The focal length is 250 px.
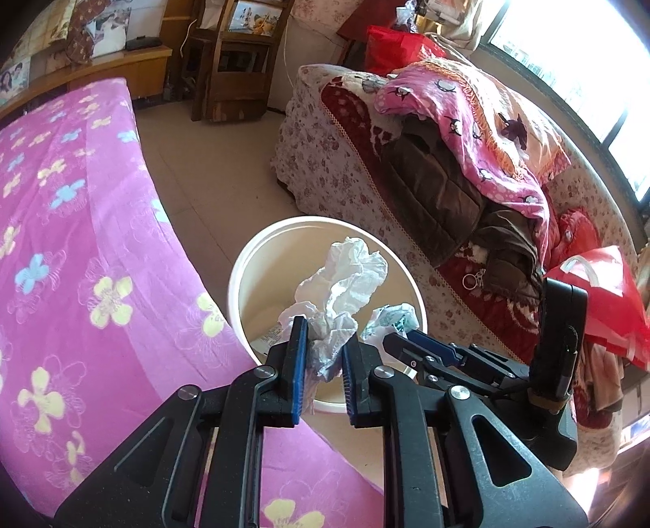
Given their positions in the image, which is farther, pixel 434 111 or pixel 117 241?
pixel 434 111

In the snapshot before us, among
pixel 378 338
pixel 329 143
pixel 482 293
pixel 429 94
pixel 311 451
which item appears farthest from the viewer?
pixel 329 143

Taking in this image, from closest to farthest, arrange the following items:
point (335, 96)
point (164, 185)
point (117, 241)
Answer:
point (117, 241) → point (335, 96) → point (164, 185)

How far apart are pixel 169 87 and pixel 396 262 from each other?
5.361 ft

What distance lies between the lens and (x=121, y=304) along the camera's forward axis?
124 millimetres

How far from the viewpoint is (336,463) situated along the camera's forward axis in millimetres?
120

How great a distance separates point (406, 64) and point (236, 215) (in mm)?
784

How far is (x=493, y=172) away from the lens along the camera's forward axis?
0.461 metres

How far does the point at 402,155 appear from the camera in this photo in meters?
0.461

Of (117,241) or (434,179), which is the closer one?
(117,241)

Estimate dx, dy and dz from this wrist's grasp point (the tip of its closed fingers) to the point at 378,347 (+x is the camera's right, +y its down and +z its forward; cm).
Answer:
(4.8, 3.4, 6.9)

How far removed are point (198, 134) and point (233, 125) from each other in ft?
0.739

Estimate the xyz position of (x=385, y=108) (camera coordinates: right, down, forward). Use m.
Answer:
(0.137, -0.340, 0.452)

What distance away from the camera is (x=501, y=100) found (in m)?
0.558

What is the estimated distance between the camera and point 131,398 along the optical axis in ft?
0.317

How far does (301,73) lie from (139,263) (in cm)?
74.8

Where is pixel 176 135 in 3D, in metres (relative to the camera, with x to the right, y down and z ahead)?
(-0.694, -0.619, 0.928)

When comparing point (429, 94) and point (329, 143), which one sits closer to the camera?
point (429, 94)

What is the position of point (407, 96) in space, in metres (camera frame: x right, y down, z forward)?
(0.172, -0.341, 0.399)

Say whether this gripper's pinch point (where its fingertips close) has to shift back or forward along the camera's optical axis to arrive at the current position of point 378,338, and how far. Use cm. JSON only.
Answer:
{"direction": "forward", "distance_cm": 7.0}

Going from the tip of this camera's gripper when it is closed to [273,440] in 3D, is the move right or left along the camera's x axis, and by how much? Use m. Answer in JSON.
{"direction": "left", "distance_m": 0.028}

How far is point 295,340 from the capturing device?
0.098m

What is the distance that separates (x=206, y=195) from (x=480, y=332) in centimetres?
93.2

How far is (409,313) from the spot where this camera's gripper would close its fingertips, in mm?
117

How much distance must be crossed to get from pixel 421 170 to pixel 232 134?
1.002m

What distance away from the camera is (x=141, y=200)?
0.568 feet

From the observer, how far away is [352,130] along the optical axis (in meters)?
0.547
